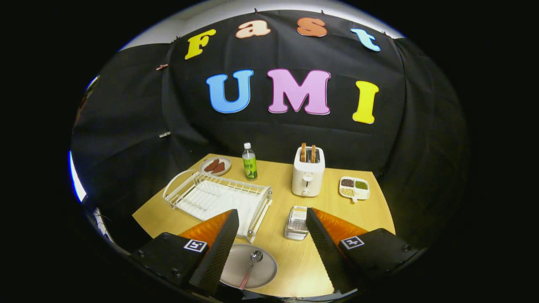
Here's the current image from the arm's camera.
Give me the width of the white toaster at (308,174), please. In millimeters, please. 117 mm.
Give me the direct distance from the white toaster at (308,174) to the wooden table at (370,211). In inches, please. 12.9 in.
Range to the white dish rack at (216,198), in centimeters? 53.4 cm.
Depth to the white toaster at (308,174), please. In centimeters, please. 48.4 cm.
